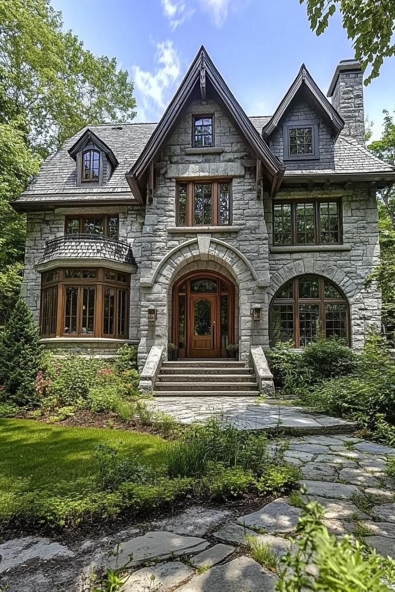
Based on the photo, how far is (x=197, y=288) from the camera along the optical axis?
44.7ft

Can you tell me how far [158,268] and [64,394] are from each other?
462 centimetres

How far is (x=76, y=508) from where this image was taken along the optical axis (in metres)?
2.76

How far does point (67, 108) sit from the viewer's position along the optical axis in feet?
73.4

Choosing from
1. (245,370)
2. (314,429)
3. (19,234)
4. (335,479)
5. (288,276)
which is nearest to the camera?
(335,479)

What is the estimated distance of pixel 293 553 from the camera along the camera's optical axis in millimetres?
2254

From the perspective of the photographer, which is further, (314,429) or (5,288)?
(5,288)

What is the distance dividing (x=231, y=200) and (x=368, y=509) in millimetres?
10143

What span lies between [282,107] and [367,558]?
13671mm

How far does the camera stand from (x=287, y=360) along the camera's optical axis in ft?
35.1

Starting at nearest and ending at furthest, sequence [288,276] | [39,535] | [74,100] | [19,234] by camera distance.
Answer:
[39,535] < [288,276] < [19,234] < [74,100]

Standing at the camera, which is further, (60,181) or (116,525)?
(60,181)

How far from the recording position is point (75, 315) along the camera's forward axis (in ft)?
39.7

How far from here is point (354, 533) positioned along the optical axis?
2479mm

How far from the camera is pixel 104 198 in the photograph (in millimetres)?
13094

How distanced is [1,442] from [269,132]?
12.0 meters

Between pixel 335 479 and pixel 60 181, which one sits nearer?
pixel 335 479

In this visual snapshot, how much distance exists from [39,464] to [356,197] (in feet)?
39.4

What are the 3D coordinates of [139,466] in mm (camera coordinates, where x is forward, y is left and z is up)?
(3506, 532, -1564)

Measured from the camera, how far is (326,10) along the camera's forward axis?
5074mm

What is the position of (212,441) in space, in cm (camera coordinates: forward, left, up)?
(407, -16, -155)

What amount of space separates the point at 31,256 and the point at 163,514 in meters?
12.2

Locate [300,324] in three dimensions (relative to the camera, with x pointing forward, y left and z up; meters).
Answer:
(12.56, -3.40, -0.95)
